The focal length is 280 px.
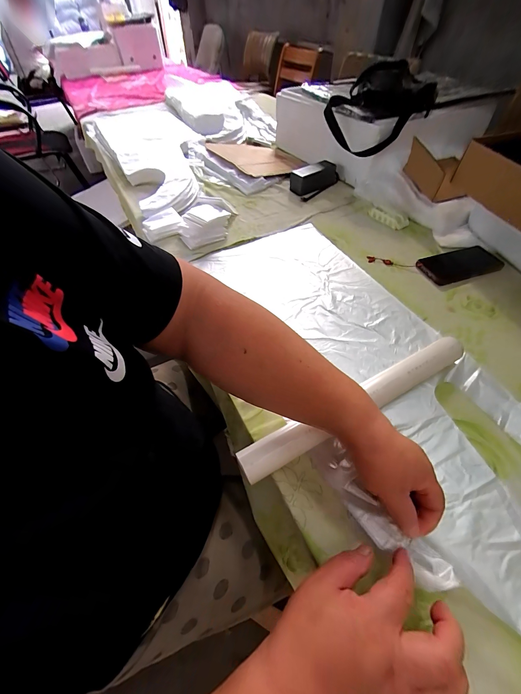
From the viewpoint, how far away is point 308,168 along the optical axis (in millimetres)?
766

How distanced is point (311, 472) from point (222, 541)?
0.16 meters

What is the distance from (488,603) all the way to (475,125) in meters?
1.03

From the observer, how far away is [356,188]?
743mm

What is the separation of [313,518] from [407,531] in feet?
0.31

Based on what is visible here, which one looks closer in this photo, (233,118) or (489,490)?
(489,490)

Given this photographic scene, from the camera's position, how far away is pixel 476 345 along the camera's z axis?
1.471ft

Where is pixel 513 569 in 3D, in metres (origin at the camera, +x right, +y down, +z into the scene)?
(0.256, 0.226, 0.280)

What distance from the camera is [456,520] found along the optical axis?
303 millimetres

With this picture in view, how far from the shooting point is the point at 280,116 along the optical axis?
98.8 cm

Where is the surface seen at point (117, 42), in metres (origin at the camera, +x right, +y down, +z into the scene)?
(-0.942, -2.016, 1.820)

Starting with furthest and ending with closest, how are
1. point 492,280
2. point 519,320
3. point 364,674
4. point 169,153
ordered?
point 169,153, point 492,280, point 519,320, point 364,674

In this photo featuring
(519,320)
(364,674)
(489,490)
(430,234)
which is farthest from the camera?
(430,234)

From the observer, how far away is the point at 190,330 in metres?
0.26

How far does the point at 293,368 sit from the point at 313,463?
0.15 m

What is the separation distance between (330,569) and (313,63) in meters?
2.31

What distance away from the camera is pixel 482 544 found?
11.49 inches

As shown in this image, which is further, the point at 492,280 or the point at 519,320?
the point at 492,280

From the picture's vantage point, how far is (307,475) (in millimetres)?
336

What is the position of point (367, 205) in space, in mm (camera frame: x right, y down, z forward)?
(282, -372, 725)

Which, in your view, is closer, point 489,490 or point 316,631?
point 316,631

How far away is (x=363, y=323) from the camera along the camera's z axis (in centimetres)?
49.4

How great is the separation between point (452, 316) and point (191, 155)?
3.112ft
